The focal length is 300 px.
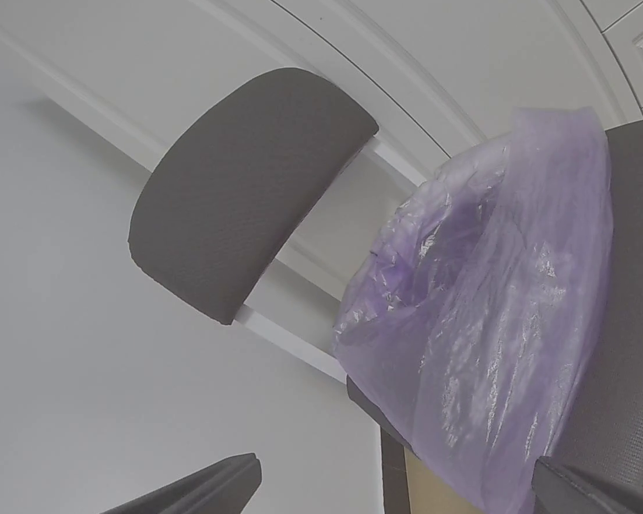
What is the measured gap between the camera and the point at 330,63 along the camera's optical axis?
48.7 centimetres

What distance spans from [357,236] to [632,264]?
51.8 cm

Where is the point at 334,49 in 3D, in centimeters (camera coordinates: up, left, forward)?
(35.1, -0.6, 47.4)

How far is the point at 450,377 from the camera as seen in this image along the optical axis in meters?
0.14

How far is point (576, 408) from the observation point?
0.377 ft

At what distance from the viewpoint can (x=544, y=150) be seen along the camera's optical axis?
210 millimetres

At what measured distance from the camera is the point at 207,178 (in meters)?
0.39

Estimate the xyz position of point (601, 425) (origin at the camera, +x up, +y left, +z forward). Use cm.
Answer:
(-8.5, -14.4, 9.7)

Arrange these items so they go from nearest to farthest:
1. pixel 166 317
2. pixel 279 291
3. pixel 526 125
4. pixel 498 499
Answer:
pixel 498 499 < pixel 526 125 < pixel 166 317 < pixel 279 291

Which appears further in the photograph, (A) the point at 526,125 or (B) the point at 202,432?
(B) the point at 202,432

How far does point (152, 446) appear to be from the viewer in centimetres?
44.5

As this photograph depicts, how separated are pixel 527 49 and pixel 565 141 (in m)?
0.36

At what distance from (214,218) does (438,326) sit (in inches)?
12.16

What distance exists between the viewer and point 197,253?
0.37 meters

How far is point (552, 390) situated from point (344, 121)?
1.478 ft

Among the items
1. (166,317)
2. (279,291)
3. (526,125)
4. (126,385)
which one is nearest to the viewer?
(526,125)

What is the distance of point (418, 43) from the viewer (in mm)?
447

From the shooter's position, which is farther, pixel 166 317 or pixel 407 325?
pixel 166 317

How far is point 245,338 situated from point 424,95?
66.5 cm

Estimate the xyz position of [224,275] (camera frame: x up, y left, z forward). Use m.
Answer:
(-0.021, 0.120, 0.375)

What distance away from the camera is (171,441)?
18.55 inches

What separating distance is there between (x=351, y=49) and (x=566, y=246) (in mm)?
484

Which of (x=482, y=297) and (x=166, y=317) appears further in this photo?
(x=166, y=317)
